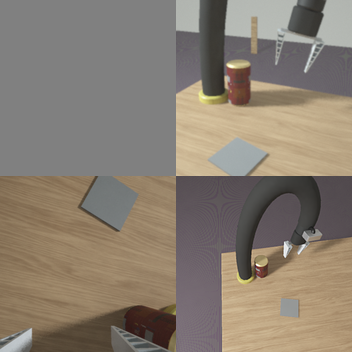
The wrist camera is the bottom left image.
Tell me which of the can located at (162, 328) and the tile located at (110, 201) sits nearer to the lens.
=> the can
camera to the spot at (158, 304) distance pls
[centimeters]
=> 32.9 centimeters
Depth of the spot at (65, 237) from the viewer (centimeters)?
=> 29.2 centimeters
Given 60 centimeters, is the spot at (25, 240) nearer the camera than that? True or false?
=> true
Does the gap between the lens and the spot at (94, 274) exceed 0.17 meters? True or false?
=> true
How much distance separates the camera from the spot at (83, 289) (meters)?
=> 0.294 meters
